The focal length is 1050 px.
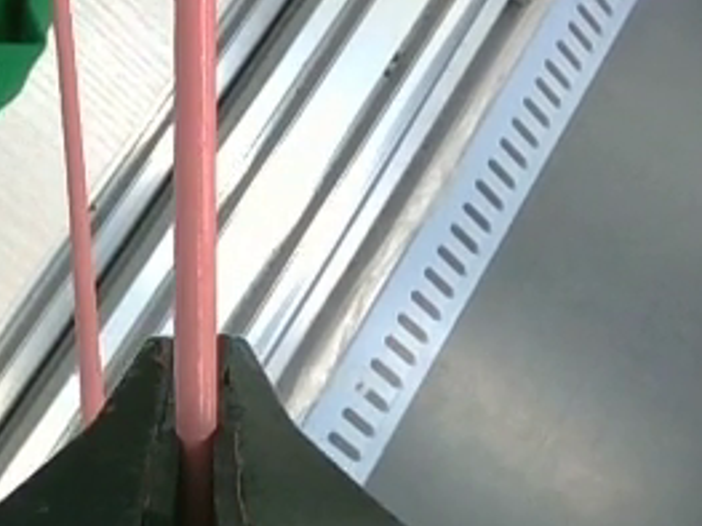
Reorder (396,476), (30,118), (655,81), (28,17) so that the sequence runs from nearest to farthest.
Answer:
(28,17) < (30,118) < (396,476) < (655,81)

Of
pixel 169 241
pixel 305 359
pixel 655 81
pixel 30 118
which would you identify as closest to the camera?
pixel 30 118

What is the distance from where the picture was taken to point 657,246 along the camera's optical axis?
509 millimetres

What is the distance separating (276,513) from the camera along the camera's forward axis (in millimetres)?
85

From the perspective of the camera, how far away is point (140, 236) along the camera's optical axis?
356 millimetres

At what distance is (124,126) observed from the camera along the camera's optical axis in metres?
0.350

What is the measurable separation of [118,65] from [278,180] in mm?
75

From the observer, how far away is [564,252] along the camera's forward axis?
0.474 m

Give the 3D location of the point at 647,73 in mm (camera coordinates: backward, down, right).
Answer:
(-499, -87, 134)

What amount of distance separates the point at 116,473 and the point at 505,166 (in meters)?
0.374

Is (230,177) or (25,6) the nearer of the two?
(25,6)

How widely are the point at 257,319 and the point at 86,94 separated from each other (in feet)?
0.341

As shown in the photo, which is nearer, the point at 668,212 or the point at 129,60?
the point at 129,60

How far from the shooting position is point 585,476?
0.488 meters

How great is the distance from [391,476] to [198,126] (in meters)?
0.336

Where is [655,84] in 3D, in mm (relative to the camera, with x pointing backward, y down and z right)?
(-503, -83, 138)

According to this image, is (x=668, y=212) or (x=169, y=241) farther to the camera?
(x=668, y=212)

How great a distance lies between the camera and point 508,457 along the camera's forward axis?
46.1cm

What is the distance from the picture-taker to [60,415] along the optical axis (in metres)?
0.339

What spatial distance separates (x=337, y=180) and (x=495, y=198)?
79 mm

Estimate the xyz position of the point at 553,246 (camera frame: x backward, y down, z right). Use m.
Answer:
(-0.470, -0.007, 0.086)

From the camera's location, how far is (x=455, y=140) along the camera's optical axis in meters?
0.435

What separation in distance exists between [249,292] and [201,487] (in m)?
0.284
